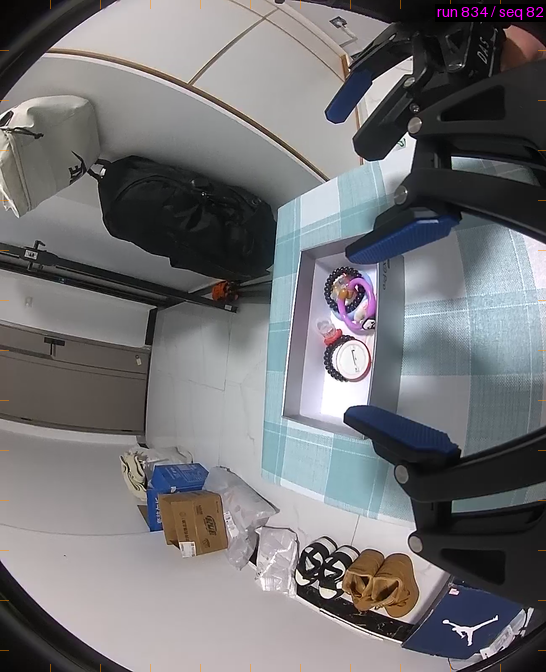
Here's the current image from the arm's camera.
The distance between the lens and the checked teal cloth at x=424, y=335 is 8.7 inches.
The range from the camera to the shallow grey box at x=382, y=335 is 7.9 inches.
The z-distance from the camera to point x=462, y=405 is 7.1 inches.
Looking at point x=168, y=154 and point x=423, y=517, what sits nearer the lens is point x=423, y=517.
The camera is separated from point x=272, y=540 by 29.1 inches.
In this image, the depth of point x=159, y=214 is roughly 16.5 inches.
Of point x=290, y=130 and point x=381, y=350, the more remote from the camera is point x=290, y=130.
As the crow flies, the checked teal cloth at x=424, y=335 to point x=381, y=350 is 2.4 inches.
